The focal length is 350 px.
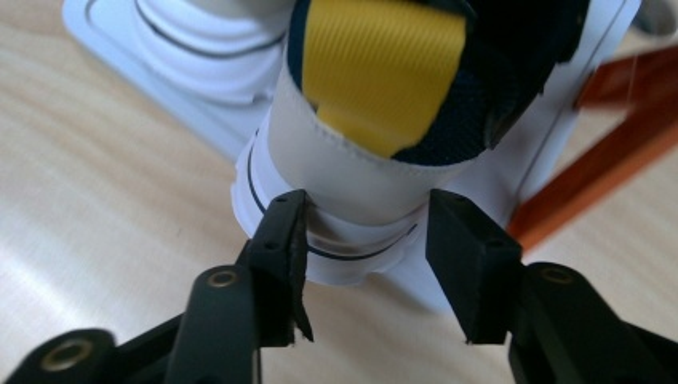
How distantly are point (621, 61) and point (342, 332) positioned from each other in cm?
19.2

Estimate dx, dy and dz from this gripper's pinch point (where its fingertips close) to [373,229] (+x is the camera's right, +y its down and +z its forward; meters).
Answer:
(0.004, 0.007, 0.014)

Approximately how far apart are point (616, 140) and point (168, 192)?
187mm

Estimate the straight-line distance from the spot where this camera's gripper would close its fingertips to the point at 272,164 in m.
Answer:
0.038

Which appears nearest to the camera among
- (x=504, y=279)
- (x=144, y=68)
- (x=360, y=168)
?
(x=504, y=279)

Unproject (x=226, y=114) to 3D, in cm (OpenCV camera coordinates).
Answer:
(-5.4, -3.7, 16.7)

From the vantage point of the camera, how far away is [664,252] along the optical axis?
0.628 feet

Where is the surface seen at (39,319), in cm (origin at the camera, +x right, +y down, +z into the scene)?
(-11.9, 5.1, 13.7)

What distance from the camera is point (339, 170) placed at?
4.04 inches

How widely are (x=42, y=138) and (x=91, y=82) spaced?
0.034 meters

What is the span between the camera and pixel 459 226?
8.1 centimetres

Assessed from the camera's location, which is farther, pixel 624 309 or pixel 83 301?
pixel 624 309

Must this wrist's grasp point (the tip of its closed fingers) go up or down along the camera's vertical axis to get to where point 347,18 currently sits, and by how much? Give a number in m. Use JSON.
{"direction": "up", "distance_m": 0.041}

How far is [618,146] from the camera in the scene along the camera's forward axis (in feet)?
0.423

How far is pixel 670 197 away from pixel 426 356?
0.576ft

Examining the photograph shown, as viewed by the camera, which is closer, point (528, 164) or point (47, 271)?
point (47, 271)

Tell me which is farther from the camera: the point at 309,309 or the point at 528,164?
the point at 528,164

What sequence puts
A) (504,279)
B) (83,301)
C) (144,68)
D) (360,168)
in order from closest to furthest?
(504,279) → (360,168) → (83,301) → (144,68)

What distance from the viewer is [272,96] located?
0.167 meters

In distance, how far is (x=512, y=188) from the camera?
180 millimetres

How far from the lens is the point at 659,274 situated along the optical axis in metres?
0.187

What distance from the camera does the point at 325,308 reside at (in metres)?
0.156

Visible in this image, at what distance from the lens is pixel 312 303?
155mm

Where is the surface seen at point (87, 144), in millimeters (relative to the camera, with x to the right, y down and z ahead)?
(-116, -22, 159)

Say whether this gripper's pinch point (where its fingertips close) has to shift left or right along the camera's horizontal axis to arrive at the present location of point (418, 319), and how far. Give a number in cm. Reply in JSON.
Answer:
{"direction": "right", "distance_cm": 2.8}

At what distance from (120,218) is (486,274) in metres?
0.150

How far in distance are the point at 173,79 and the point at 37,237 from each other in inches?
3.46
